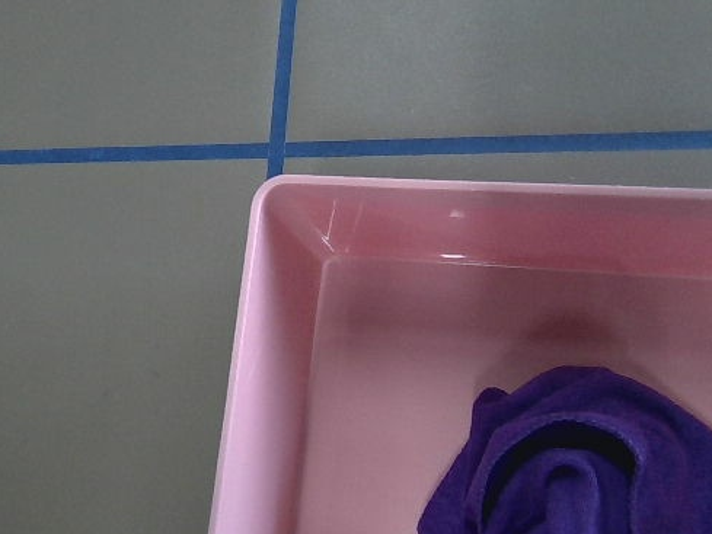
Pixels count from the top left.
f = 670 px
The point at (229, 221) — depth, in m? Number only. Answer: 0.406
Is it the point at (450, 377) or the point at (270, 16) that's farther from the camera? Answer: point at (270, 16)
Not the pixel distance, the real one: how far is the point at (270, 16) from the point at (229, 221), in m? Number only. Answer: 0.137
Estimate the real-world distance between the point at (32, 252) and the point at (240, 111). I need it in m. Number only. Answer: 0.162
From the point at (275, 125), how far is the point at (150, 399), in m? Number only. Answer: 0.182
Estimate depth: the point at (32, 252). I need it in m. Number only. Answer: 0.423
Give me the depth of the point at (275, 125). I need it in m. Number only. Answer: 0.415
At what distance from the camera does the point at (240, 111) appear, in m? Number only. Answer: 0.421
